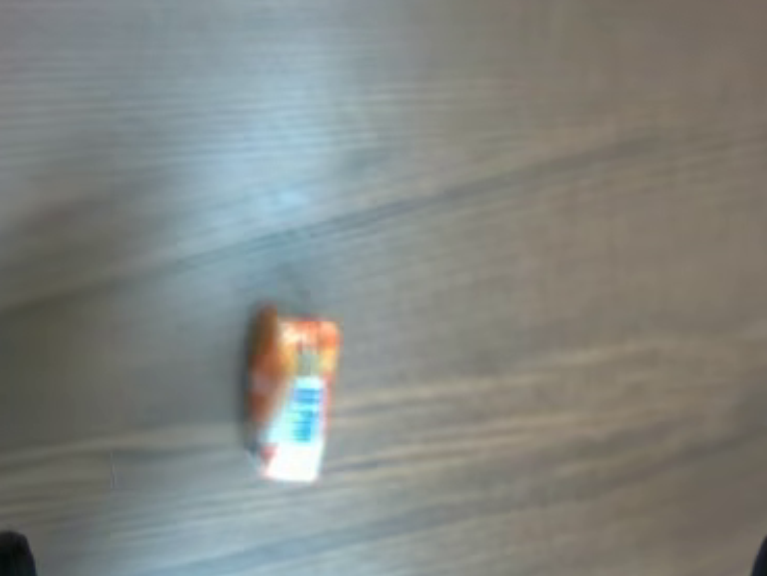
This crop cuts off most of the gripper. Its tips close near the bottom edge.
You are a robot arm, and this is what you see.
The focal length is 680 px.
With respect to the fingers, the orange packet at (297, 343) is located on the left.
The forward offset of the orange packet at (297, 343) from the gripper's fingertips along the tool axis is 19.3 cm.
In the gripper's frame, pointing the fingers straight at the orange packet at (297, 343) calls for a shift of 3.6 cm to the left and 6.3 cm down.
